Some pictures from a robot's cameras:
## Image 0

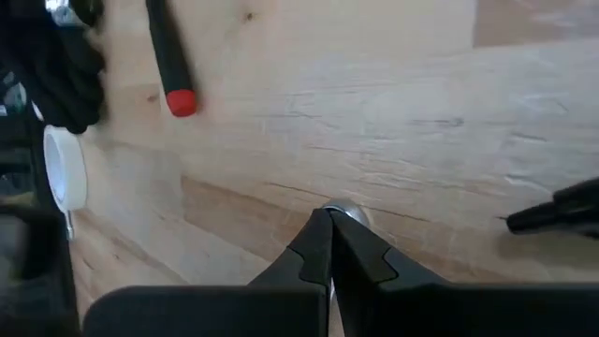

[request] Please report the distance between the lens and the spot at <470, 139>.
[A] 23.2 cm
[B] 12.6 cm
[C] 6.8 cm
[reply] C
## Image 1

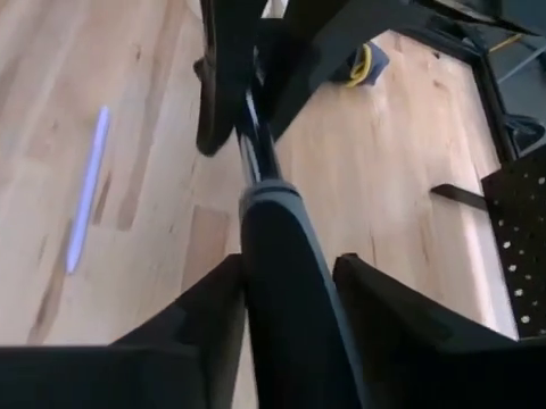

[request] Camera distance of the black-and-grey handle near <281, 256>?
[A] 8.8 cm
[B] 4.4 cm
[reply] A
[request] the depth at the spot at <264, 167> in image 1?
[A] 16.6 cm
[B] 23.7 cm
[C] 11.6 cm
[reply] C
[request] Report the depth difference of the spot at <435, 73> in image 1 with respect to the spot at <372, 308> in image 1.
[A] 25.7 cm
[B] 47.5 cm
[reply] B
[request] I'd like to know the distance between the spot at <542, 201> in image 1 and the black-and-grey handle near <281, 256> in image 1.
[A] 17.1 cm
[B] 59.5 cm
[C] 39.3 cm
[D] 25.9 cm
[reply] C
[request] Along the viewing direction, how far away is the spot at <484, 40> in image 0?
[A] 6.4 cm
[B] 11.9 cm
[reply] A
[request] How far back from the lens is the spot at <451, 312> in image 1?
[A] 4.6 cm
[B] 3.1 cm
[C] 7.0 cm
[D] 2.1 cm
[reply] C
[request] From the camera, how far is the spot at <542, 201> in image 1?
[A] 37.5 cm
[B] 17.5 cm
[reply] A
